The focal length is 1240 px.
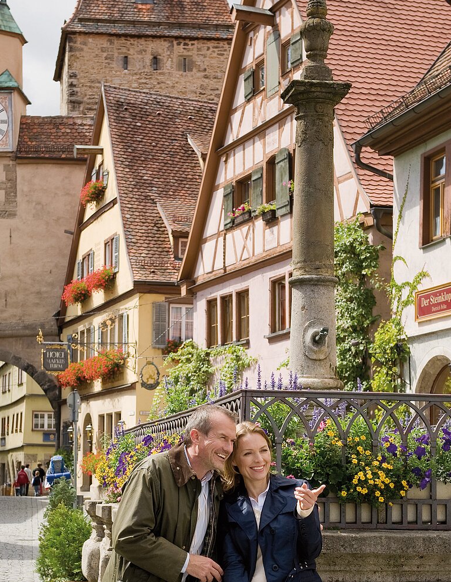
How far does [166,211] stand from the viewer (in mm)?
31737

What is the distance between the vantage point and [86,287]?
34625mm

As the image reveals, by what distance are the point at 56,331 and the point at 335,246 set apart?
2266cm

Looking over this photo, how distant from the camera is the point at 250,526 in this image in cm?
512

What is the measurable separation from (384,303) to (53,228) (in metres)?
23.6

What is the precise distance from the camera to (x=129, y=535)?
4912 millimetres

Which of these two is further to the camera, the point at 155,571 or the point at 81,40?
the point at 81,40

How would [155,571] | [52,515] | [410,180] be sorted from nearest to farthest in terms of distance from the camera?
[155,571], [52,515], [410,180]

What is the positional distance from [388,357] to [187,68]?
100 ft

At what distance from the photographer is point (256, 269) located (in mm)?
23347

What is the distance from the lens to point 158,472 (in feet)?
16.6

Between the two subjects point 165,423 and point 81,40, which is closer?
point 165,423

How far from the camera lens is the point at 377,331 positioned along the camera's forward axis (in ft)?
61.0

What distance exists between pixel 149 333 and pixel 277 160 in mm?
9651

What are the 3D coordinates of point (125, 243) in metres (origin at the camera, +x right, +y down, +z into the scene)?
(-2.53, -1.20, 31.18)

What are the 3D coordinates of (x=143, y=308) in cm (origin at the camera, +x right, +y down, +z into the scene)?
(-201, 44, 3023)

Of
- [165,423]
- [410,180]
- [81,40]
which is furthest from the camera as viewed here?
[81,40]

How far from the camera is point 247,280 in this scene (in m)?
23.9

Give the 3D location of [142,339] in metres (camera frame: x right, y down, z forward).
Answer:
(-2.03, 1.19, 30.26)

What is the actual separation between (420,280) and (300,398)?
11234mm

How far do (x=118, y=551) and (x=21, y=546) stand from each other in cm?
1591

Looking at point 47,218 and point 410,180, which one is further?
point 47,218

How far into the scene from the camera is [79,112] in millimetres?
46571
